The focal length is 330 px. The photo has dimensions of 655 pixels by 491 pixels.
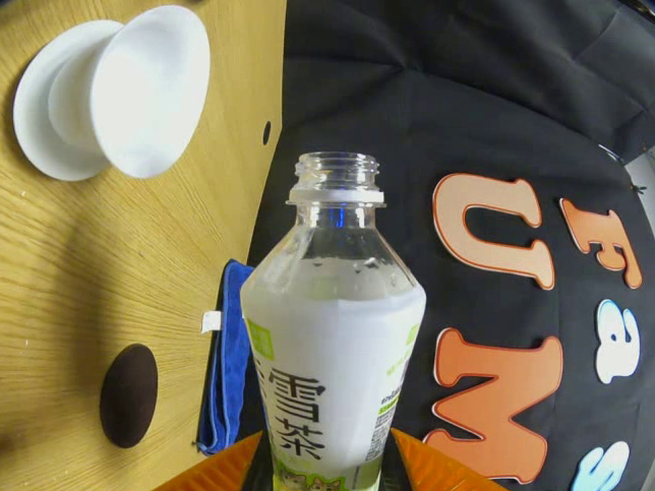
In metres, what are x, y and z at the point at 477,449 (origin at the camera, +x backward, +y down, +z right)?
(-0.469, 0.434, 0.298)

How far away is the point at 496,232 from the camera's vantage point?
67.1cm

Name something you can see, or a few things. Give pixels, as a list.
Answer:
- white saucer (42, 125)
- teacup (143, 89)
- water bottle (332, 364)

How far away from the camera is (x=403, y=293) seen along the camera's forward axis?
0.270ft

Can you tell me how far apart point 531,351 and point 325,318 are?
2.193ft

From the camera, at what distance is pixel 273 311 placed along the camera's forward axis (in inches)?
3.10

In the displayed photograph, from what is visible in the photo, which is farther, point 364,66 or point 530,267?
point 364,66

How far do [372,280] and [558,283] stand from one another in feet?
2.516

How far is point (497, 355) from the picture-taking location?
1.781 feet

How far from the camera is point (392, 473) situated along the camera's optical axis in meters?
0.089

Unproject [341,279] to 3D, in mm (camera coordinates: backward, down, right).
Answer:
(-81, 9, 3)

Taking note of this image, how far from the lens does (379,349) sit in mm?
78

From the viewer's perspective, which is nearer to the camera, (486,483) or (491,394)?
(486,483)

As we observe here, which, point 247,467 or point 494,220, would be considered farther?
point 494,220

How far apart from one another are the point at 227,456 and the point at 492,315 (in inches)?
24.00

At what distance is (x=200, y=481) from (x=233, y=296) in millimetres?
354

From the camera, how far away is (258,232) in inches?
24.29

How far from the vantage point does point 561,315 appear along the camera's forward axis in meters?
0.593
